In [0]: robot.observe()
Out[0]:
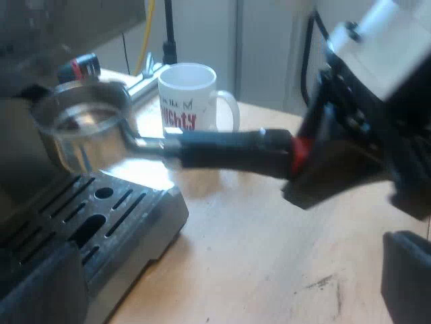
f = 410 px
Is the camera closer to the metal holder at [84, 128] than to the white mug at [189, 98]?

yep

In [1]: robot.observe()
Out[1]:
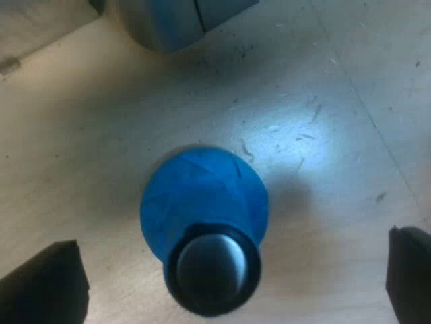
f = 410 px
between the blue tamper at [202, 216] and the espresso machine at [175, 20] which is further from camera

the espresso machine

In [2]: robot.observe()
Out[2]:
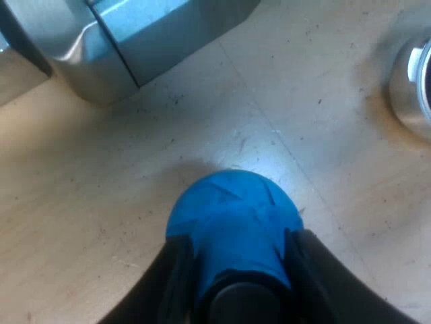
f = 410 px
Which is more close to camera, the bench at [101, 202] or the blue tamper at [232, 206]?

the blue tamper

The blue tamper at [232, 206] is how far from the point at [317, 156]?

88 mm

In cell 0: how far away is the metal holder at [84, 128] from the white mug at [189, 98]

301 mm

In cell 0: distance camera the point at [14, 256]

353 mm

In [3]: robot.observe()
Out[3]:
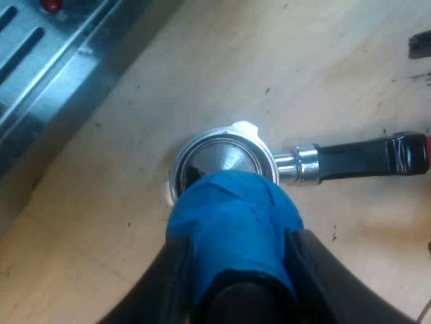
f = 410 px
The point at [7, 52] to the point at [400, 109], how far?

240 mm

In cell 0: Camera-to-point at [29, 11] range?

232 mm

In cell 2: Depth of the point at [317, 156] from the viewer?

204 mm

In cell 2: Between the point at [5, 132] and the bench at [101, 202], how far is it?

52 mm

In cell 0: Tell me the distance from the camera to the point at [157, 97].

710 mm

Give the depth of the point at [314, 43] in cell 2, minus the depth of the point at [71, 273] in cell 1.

92 mm

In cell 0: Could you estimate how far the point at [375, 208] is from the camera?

494 mm

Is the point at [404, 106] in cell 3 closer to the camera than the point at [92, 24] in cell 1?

nope

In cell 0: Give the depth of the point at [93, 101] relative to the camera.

269 mm

